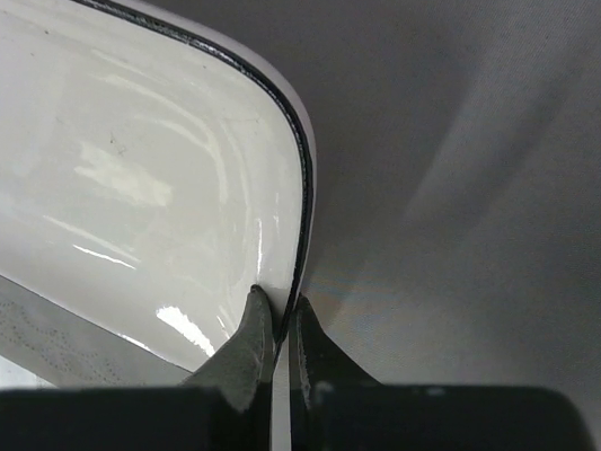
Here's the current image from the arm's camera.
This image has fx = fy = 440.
Which is the closer of the two, point (64,86) or point (252,21)?

point (252,21)

What's the depth of point (58,268) in this frame? I need it in cm. Digits only.

21.0

How far back from the lens is point (387,363)? I need it in cm. Digits only.

17.6

